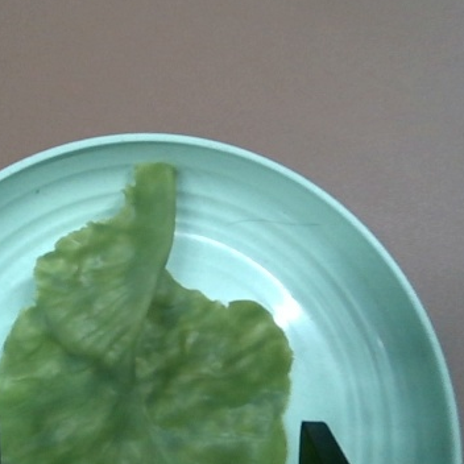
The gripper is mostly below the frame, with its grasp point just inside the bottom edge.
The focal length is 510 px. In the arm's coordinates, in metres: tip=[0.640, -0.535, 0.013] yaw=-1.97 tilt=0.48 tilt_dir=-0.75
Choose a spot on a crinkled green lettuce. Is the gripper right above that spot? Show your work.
Crinkled green lettuce: at (139, 397)
Where the gripper would land: (149, 445)
Gap right in the image ≈ -0.003 m
Gap up in the image ≈ 0.015 m
Image right, in the arm's axes = (cos(yaw), sin(yaw)) = (cos(-1.97), sin(-1.97)) = (-0.389, -0.921)
Image up, in the arm's axes = (-sin(yaw), cos(yaw)) = (0.921, -0.389)
Move = gap right × image right + gap up × image up = -0.003 × (-0.389, -0.921) + 0.015 × (0.921, -0.389) = (0.015, -0.003) m
Target = tip + move = (0.640, -0.535) + (0.015, -0.003) = (0.655, -0.538) m
Length of the move = √(0.015² + (-0.003)²) = 0.015 m
Lined up (within 0.02 m)? 0.015 < 0.02, so yes
